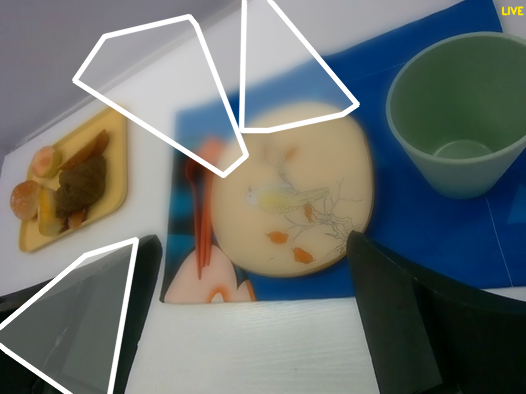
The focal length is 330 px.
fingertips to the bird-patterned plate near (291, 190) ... 22.8 cm.
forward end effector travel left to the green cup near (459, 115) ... 14.3 cm.
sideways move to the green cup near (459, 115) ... 16.8 cm right.
